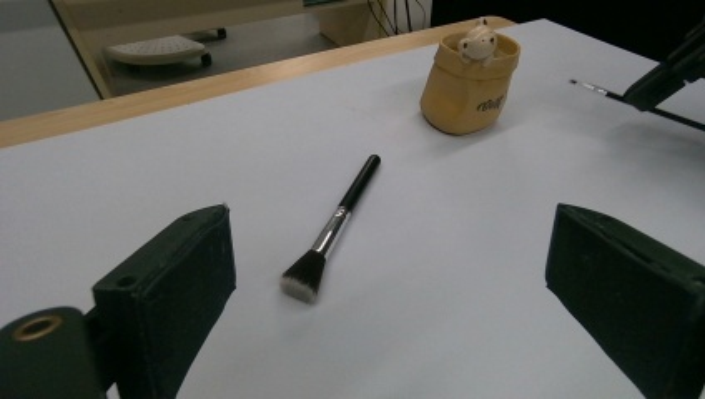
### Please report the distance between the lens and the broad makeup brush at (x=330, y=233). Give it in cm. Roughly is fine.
26

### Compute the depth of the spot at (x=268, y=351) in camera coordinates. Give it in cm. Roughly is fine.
20

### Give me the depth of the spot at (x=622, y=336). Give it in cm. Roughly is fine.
7

